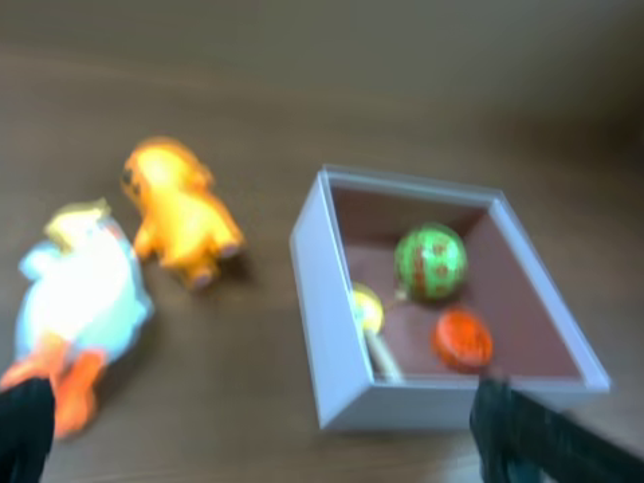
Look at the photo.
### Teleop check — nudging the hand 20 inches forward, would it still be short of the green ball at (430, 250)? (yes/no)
No.

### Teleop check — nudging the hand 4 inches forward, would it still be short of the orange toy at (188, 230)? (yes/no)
Yes.

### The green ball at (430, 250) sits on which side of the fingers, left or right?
right

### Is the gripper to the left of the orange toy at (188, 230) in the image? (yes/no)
No.

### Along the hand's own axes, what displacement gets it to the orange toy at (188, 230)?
Left by 2.4 inches / down by 2.9 inches / forward by 9.8 inches.

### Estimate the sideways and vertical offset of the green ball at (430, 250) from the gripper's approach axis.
Right by 5.9 inches / down by 4.3 inches.

